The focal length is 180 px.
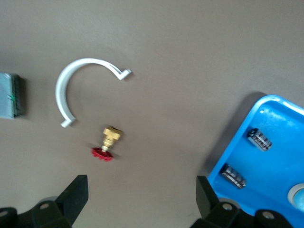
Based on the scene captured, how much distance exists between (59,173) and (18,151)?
0.381ft

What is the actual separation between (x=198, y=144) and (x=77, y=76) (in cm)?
31.9

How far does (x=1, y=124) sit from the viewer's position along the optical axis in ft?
1.47

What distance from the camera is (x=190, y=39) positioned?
15.11 inches

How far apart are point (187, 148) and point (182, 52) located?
0.22 meters

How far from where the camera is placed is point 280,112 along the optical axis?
406 millimetres

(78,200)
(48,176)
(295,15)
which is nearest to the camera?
(78,200)

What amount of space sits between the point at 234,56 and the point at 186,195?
352 millimetres

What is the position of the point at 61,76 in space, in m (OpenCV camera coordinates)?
(-0.198, -0.086, 0.394)

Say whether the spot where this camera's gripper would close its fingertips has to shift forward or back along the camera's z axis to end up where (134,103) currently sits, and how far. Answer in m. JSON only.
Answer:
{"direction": "forward", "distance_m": 0.256}

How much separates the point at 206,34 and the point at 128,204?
1.473 ft

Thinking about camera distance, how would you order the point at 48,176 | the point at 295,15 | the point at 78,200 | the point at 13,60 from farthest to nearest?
the point at 48,176, the point at 13,60, the point at 295,15, the point at 78,200

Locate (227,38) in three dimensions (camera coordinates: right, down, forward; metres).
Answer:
(0.153, -0.162, 0.380)

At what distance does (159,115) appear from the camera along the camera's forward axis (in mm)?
423

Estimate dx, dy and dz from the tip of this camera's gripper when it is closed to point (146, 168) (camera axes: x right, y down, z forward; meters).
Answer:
(-0.007, 0.068, 0.291)

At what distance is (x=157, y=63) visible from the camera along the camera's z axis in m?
0.40

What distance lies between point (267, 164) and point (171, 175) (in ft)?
0.76

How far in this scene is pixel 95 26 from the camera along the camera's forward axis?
387mm

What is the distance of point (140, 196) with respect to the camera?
47.4 cm

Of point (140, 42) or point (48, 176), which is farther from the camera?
point (48, 176)

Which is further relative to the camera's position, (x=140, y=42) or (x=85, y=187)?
(x=140, y=42)

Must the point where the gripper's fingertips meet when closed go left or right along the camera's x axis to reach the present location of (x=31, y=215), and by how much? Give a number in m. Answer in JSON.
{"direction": "left", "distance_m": 0.055}

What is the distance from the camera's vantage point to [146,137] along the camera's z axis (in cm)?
43.7

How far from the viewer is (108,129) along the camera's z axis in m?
0.42

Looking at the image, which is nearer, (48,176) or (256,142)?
(256,142)

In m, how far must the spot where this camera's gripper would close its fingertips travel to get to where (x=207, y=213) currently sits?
0.07

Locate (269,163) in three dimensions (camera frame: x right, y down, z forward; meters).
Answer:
(0.275, 0.112, 0.434)
